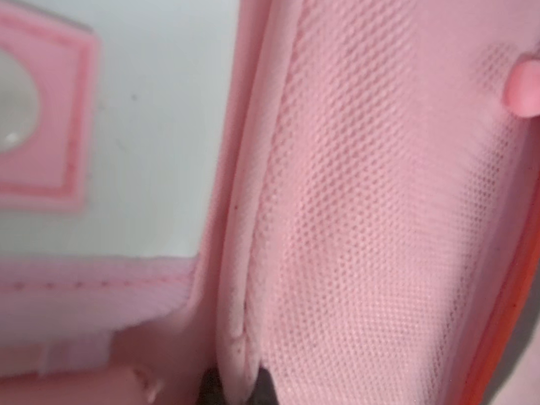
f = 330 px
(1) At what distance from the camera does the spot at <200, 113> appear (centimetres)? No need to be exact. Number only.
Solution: 7
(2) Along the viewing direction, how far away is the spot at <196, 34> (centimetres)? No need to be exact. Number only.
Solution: 6
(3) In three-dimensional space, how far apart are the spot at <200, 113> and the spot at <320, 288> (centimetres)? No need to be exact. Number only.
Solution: 6
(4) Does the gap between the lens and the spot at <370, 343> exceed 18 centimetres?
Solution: No
